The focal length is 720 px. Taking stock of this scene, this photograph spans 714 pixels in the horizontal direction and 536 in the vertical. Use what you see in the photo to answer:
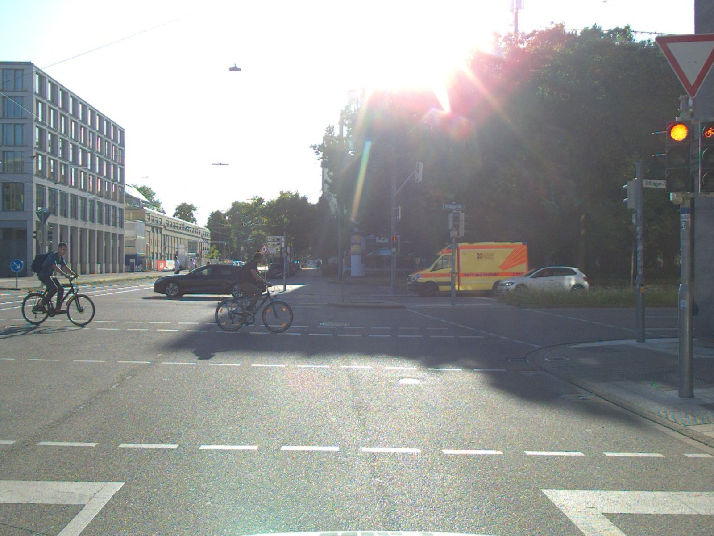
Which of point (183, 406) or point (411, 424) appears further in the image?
point (183, 406)

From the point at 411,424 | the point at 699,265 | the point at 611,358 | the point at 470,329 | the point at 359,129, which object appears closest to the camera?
the point at 411,424

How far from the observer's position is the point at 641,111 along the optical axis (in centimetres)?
4480

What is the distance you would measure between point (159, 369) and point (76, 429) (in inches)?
146

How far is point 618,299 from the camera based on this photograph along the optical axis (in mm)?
24811

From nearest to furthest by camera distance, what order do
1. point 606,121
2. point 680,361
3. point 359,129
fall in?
point 680,361
point 606,121
point 359,129

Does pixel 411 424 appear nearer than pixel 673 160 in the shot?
Yes

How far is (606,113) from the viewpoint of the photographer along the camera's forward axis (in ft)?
139

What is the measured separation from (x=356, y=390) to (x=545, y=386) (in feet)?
8.97

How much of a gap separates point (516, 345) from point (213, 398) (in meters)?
8.06

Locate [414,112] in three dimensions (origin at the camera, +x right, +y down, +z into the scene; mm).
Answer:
(3675, -9441, 45953)

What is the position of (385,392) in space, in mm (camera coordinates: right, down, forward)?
(362, 1505, 9162)

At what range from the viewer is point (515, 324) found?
63.0 feet

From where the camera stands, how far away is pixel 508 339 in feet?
51.8

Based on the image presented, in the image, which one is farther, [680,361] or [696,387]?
[680,361]

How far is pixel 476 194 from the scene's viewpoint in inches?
1707

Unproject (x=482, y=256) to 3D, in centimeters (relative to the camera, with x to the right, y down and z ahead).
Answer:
(651, -60, 3773)

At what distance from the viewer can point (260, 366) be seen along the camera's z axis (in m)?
11.1

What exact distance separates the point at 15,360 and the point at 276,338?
5.58 m

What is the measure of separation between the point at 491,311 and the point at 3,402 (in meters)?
17.0

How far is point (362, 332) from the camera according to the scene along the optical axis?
1696 cm

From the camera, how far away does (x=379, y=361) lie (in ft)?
39.4

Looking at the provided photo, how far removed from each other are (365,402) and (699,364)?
5.65 m
